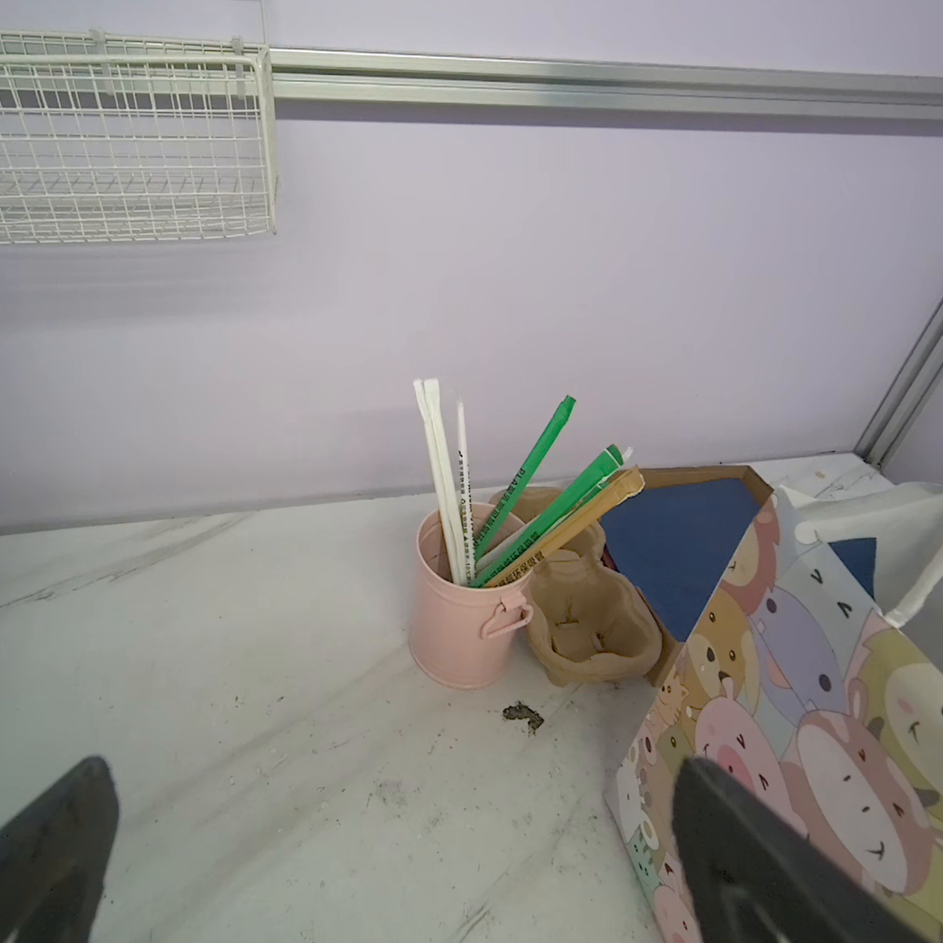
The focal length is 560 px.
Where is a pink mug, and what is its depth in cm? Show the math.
Location: (462, 621)
Edges: (415, 597), (532, 608)
Size in the image = sqrt((532 - 415)**2 + (608 - 597)**2) = 118 px
Physical size ~ 9.0 cm
Depth = focal length * physical size / size in the image = 560 * 9.0 / 118 = 42.7 cm
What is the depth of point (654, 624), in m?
0.456
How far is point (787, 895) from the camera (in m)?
0.069
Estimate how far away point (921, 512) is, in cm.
26.2
